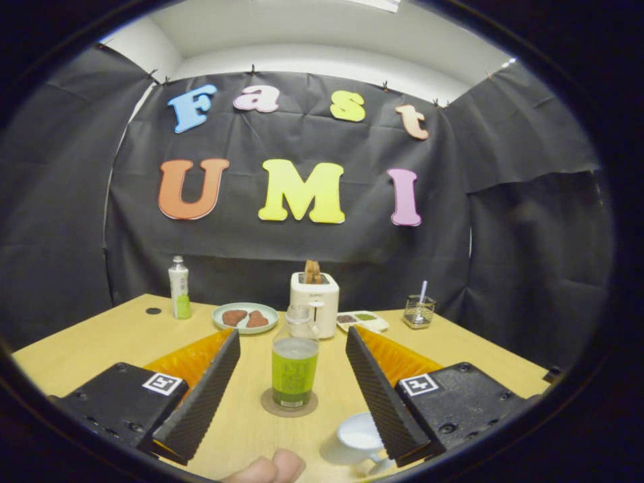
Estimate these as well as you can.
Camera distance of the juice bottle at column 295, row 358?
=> Estimated at 0.223 m.
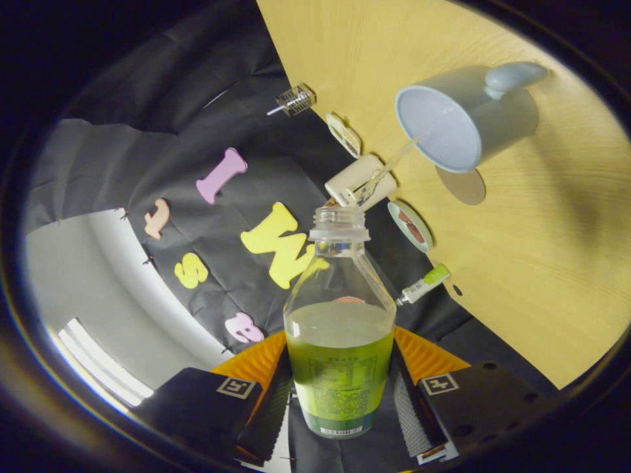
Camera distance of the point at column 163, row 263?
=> Estimated at 1.110 m.
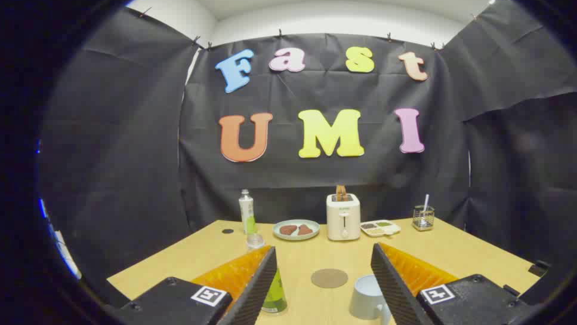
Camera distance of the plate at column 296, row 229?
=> Estimated at 0.774 m.
